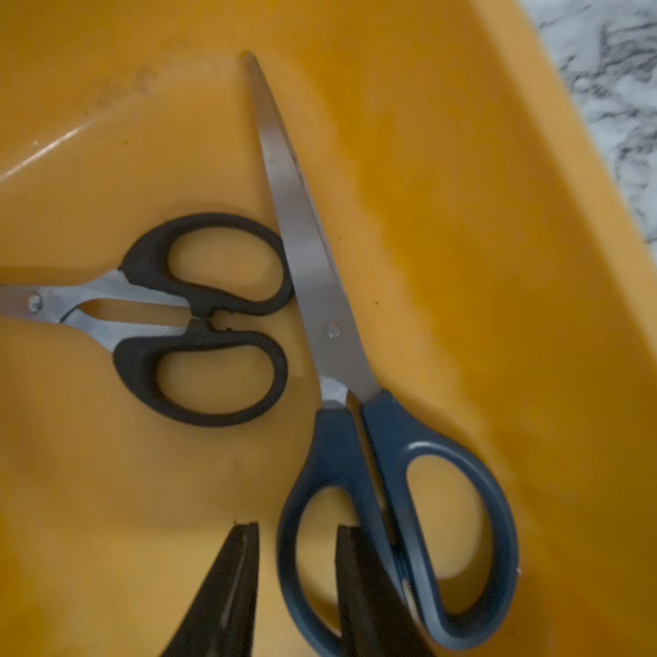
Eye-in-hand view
how far to strafe and how far to raise or lower to aim at the scissors at column 401, row 439

3.1 cm to the right and 1.4 cm up

remaining end effector advance to the scissors at column 401, row 439?

2.1 cm

